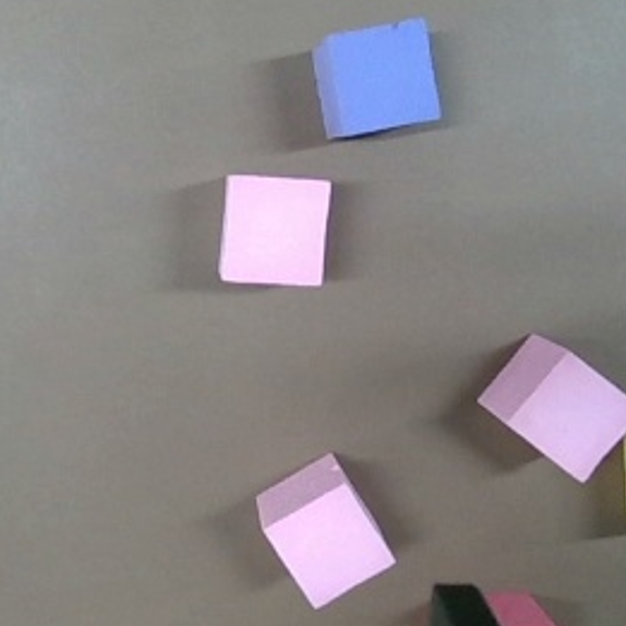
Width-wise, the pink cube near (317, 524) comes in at 59mm.
